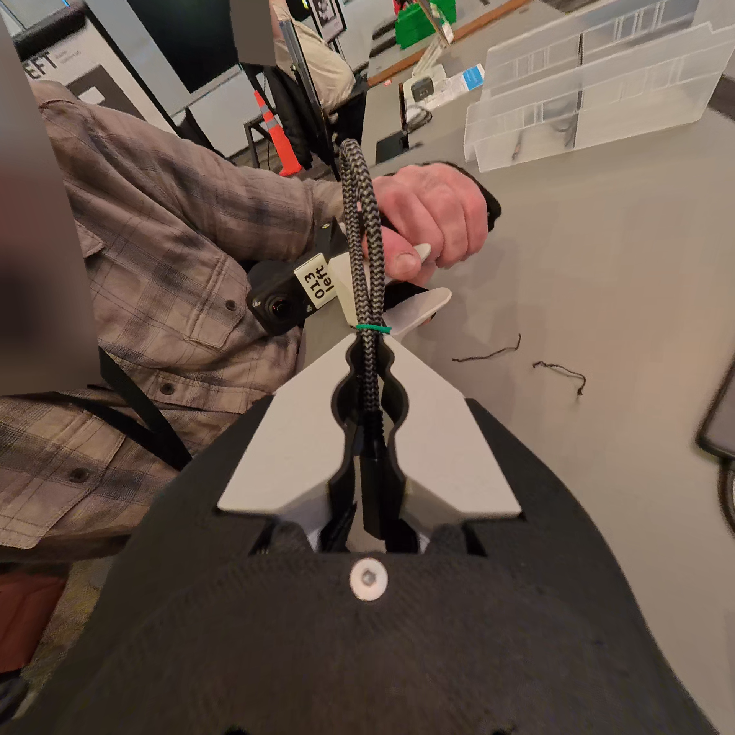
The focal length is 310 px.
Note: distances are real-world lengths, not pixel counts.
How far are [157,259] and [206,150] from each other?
161mm

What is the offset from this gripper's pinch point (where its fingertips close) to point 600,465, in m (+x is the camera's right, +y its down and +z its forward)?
(0.177, 0.090, 0.082)

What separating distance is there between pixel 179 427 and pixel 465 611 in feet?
1.069

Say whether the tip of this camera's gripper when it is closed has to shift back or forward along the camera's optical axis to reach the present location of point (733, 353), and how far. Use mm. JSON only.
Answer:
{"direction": "forward", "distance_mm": 88}

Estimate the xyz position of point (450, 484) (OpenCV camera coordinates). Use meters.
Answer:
(0.019, 0.026, 0.069)

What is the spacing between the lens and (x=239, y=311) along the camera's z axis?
0.365 metres

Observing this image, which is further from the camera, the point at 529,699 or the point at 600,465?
the point at 600,465

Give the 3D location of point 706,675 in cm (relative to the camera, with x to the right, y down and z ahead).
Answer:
(18.2, 16.5, 16.5)

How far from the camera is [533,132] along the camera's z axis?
17.59 inches

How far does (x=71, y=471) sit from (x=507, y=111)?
65.6 centimetres

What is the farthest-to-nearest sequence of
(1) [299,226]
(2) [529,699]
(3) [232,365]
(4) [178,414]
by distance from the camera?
(1) [299,226], (3) [232,365], (4) [178,414], (2) [529,699]

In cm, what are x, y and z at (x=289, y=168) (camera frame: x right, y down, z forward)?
(-82.9, -211.7, 328.3)

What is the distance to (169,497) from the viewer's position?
0.216ft

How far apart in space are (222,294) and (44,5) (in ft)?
19.751

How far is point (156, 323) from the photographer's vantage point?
1.012 ft

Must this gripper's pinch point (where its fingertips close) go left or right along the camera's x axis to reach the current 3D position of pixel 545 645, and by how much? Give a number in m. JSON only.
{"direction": "right", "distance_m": 0.024}

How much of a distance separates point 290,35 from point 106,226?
1742mm

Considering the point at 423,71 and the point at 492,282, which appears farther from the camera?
the point at 423,71

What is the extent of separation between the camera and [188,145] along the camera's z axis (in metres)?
0.354

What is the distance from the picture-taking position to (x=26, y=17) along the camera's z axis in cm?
346.6

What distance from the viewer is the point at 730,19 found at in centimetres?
34.3

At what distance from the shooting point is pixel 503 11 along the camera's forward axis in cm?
132.1

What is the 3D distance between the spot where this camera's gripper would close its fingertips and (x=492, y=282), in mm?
286

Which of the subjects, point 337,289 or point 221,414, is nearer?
point 337,289

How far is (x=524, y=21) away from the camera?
3.872ft

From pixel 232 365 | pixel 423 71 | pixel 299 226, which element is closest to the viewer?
pixel 232 365

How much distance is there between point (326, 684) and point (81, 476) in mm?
333
